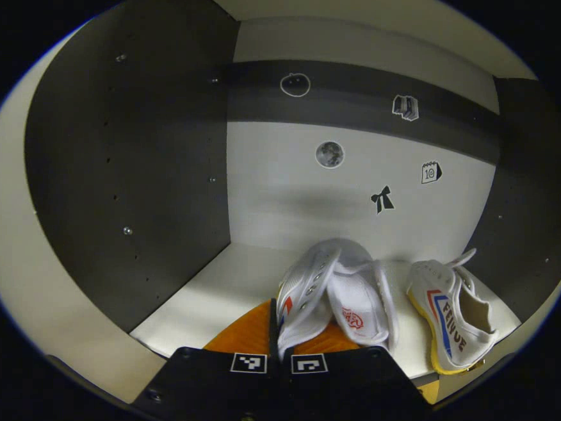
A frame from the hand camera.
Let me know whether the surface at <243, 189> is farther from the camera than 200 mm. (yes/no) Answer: yes
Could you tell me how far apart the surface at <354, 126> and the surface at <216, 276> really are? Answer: around 312 mm
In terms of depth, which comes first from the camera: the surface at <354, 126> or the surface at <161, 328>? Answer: the surface at <161, 328>
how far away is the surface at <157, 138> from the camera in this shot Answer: around 145 mm
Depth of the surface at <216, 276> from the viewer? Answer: around 266 mm
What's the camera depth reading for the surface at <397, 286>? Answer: around 259 mm
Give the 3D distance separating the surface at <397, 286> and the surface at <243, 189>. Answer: around 310 mm
